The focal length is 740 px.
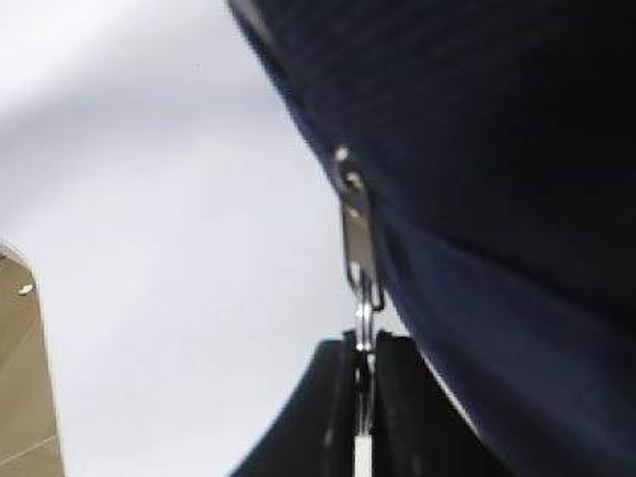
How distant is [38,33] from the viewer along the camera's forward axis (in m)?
0.337

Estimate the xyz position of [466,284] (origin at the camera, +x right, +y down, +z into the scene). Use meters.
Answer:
(0.019, 0.006, 0.092)

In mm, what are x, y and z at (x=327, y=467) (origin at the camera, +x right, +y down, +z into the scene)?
(1, 25, 81)

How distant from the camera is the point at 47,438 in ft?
3.568

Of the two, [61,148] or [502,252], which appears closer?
[502,252]

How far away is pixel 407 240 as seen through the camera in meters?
0.097

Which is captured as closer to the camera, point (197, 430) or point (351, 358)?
point (351, 358)

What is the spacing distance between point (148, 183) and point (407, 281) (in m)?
0.166

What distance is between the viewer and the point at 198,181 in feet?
0.819

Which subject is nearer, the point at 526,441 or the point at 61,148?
the point at 526,441

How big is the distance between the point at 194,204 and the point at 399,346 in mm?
145

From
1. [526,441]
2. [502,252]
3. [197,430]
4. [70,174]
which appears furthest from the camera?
[70,174]

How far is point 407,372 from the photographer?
0.334ft

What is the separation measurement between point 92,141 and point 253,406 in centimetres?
13.5

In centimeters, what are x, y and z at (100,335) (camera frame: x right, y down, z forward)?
(-6.3, 2.8, 22.1)

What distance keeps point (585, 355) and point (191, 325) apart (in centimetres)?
14.6

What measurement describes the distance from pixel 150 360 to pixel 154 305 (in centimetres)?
1.8

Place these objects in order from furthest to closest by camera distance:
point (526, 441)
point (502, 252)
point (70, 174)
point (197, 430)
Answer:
1. point (70, 174)
2. point (197, 430)
3. point (526, 441)
4. point (502, 252)

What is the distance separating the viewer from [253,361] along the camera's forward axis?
0.200 meters

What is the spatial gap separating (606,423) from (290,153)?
170 mm

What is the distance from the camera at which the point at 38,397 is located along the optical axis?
1.143 metres

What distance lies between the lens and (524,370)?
96mm

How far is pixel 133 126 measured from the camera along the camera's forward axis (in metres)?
0.278
